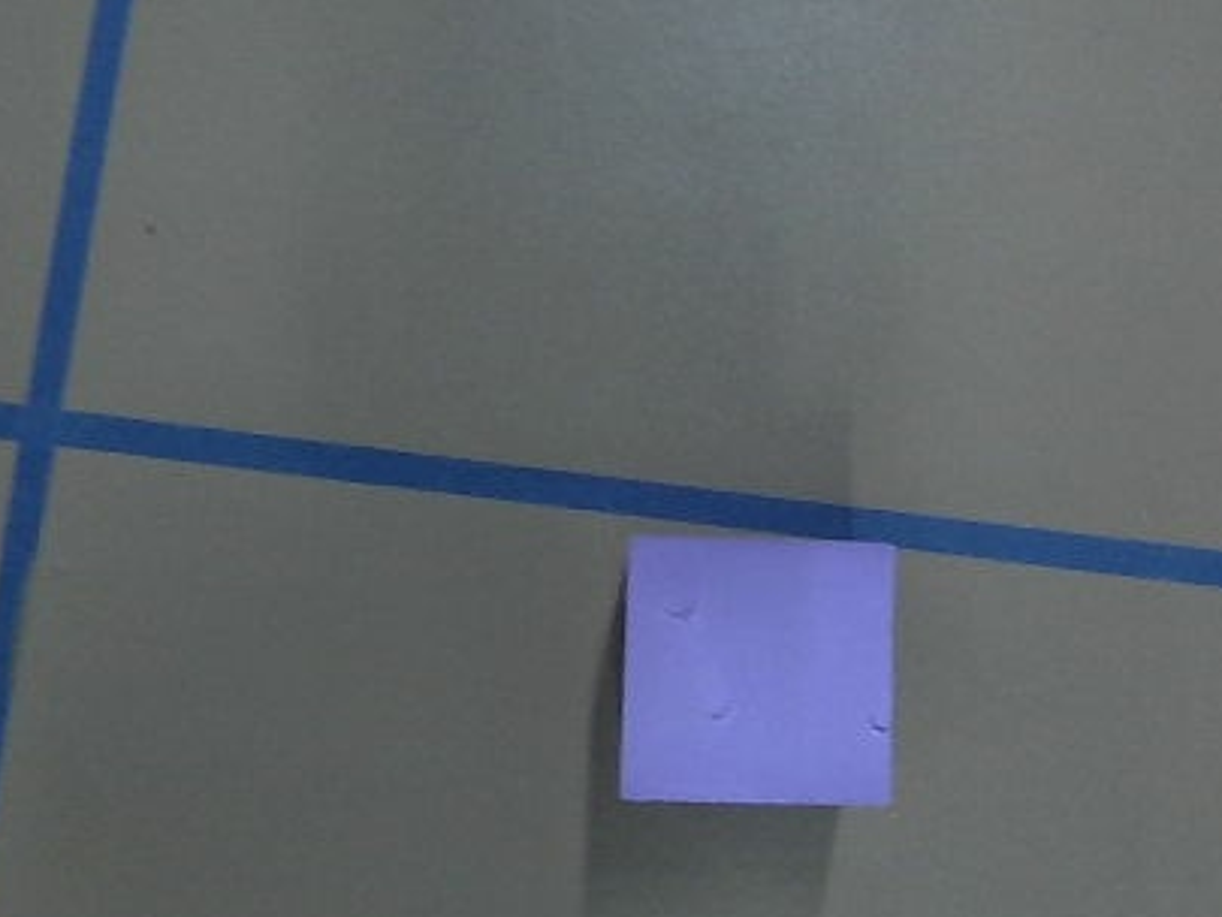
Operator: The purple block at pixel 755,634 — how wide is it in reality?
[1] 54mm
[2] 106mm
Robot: [1]
